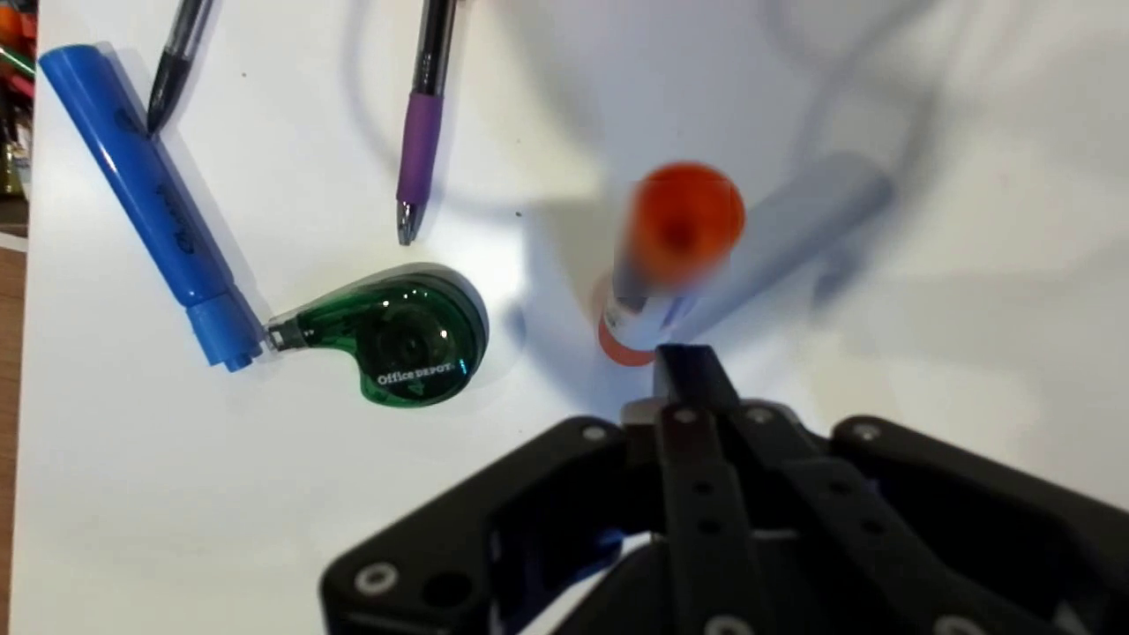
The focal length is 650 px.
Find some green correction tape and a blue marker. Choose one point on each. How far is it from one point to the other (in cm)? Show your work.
Green correction tape: pixel (419, 339), depth ≈ 24.2 cm
Blue marker: pixel (145, 199), depth ≈ 23.4 cm
Offset in the image plane ≈ 11.0 cm
Depth offset = 24.2 - 23.4 = 0.8 cm
Total distance = sqrt(offset in the image plane^2 + depth offset^2) = sqrt(11.0^2 + 0.8^2) = 11.0 cm
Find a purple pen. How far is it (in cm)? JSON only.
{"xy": [422, 146], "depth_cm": 23.9}
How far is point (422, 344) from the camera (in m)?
0.242
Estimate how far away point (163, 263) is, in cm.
24.0
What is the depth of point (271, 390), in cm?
27.1
